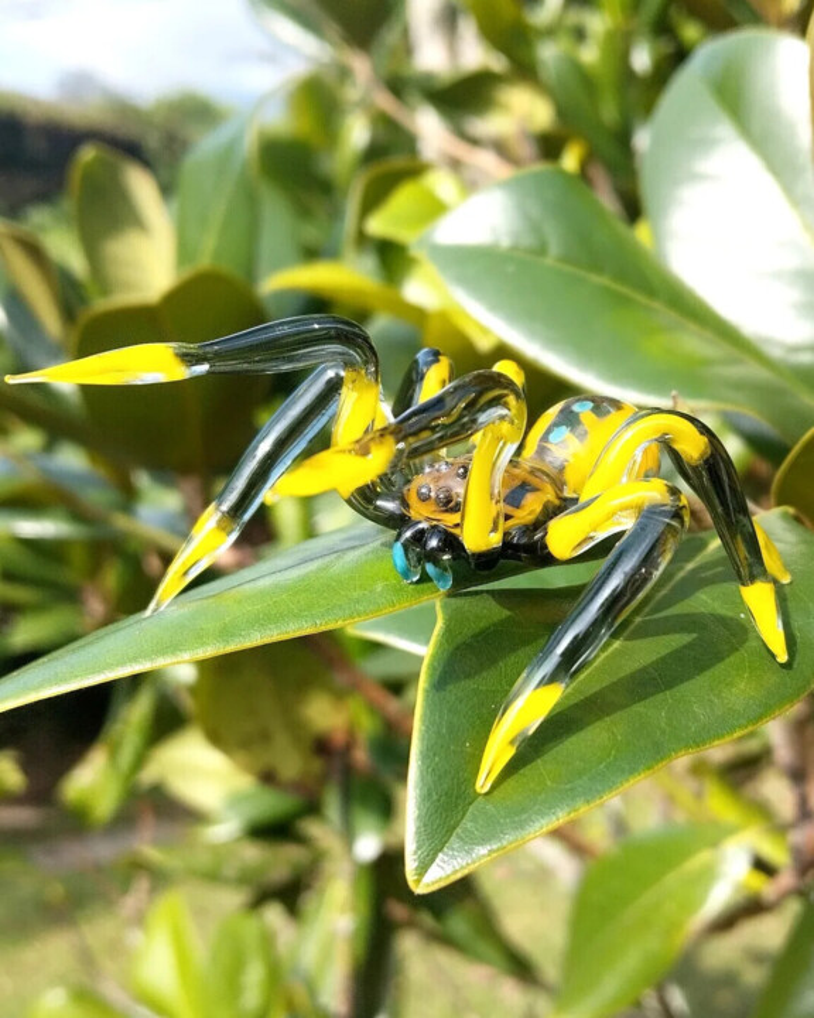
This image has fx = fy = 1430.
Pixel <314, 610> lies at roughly 157 millimetres from the camera.
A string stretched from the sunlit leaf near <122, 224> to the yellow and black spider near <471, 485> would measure 193 millimetres.
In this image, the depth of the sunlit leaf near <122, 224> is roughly 332 millimetres.
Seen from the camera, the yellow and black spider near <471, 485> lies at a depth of 165 millimetres.
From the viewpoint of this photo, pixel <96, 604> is 439 millimetres away.
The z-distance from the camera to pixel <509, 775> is 150 millimetres.
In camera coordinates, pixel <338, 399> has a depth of 167 millimetres.
